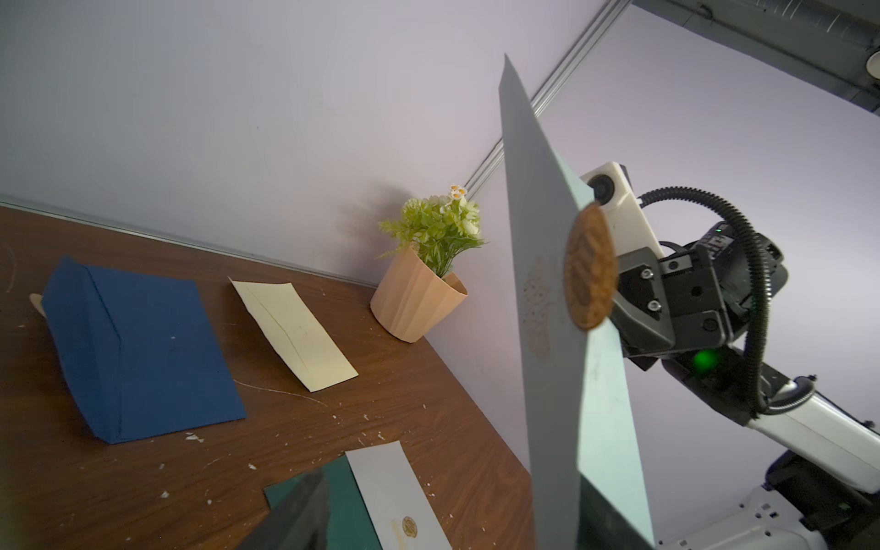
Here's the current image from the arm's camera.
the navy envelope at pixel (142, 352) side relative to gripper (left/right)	left
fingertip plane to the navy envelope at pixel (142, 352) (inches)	7.8
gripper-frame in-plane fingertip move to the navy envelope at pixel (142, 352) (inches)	12.1 left, then 3.9 down
